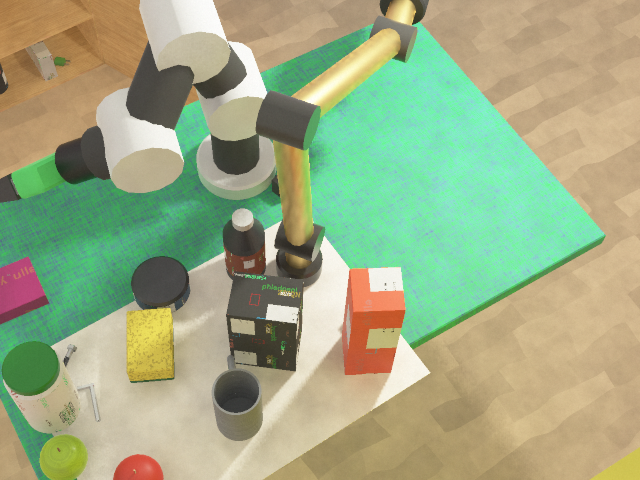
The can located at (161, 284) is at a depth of 1.42 m.
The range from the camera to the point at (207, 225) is 1.52 m.
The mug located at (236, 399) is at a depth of 1.37 m.
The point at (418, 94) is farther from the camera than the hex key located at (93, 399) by 0.31 m.
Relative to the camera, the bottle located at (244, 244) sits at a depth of 1.38 m.
